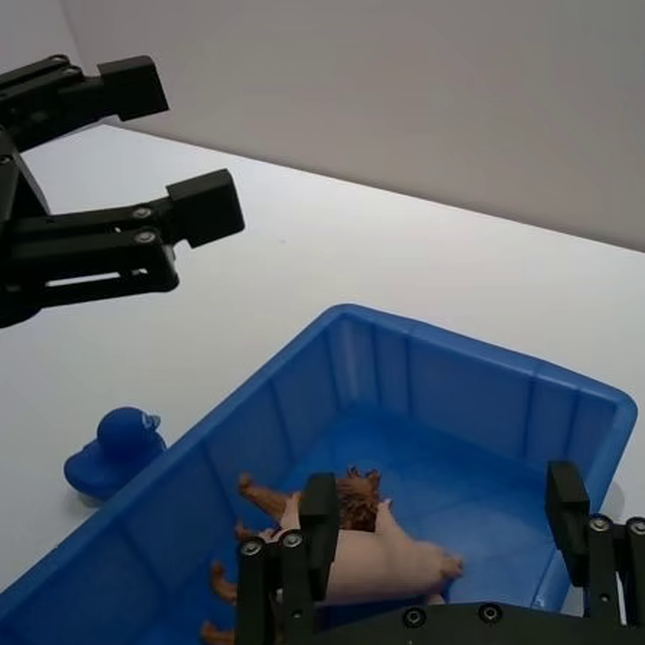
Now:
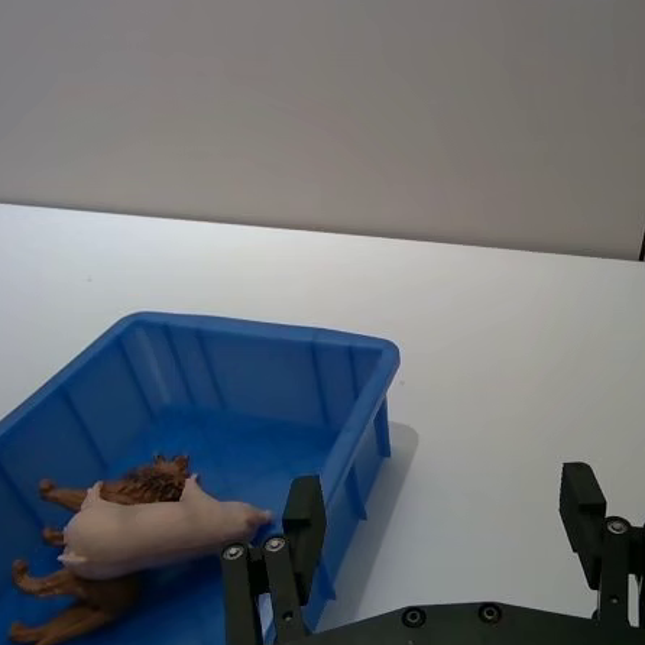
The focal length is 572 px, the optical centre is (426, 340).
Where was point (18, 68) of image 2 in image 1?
[247, 19]
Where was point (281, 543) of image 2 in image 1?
on the gripper
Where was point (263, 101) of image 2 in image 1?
[487, 75]
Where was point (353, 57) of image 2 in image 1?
[602, 34]
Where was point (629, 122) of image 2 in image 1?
out of view
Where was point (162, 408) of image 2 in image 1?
[350, 403]
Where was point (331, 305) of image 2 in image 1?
[529, 313]
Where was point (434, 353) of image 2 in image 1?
out of view
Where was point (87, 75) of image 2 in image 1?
[310, 31]
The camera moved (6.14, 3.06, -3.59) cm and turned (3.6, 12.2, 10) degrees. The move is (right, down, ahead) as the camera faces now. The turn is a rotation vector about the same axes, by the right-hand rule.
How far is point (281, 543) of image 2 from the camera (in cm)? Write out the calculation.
Same point in image 1: it moves with the camera, so can't triangulate
Depth ~ 14.7 cm
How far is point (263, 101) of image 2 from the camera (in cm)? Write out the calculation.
Same point in image 1: (487, 75)
Lens distortion: small
Corrected for the turn = (487, 75) rotated by (-3.6, -12.2, -10) degrees = (322, 120)
Shift in x = 322 - 263 = 59 px
Pixels from centre = 322 - 426 = -104 px
Depth = (focal length * move right - pixels from centre * move ahead) / shift = (572 * 6.14 - (-104) * (-3.59)) / 59 = (3512.08 - 373.36) / 59 = 3138.72 / 59 = 53.2 cm
